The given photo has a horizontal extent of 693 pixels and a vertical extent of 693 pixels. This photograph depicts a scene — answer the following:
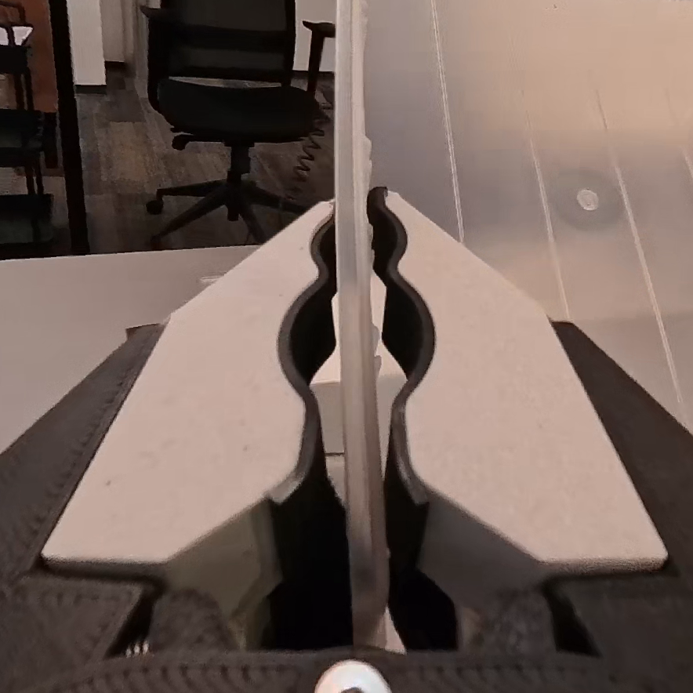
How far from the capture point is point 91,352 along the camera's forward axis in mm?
504

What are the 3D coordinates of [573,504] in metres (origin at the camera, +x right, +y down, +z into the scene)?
(0.025, 0.016, 0.071)

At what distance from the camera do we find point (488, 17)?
266 mm

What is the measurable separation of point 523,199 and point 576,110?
55 millimetres

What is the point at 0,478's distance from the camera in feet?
0.246

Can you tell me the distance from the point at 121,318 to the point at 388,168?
375 millimetres

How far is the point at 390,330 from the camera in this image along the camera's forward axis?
10.6 centimetres

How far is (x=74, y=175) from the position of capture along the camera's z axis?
6.253 ft

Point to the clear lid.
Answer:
(664,100)

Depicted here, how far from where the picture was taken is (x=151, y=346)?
9.2 cm

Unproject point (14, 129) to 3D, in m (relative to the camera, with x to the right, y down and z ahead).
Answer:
(-1.005, -0.674, 1.871)

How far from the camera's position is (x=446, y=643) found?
0.162 m

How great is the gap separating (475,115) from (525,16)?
0.219 ft

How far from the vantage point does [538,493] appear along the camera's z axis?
7.2 cm
